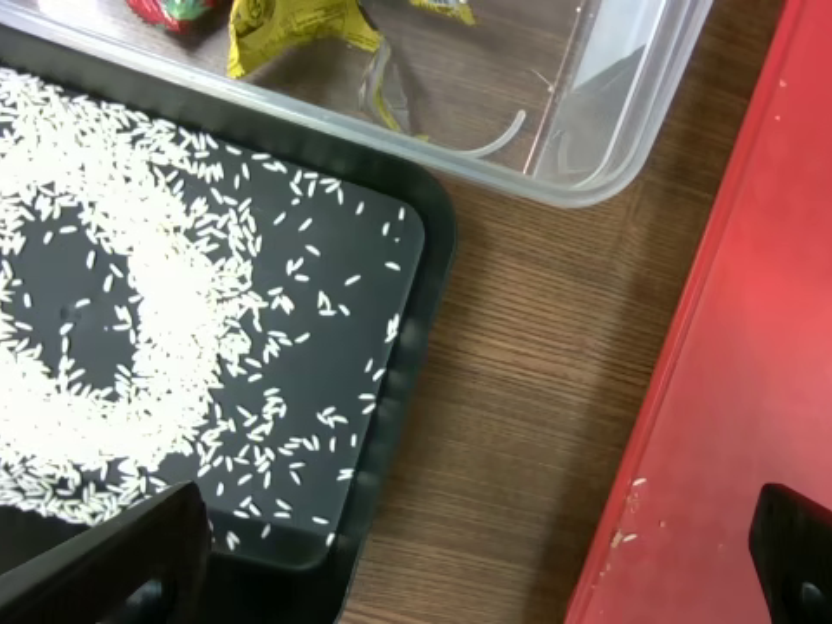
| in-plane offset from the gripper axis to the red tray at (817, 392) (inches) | right 6.1, down 3.0 |
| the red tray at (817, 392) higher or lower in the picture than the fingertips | higher |
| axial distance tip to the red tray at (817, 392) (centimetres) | 14.8 |
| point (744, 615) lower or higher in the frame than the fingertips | lower |
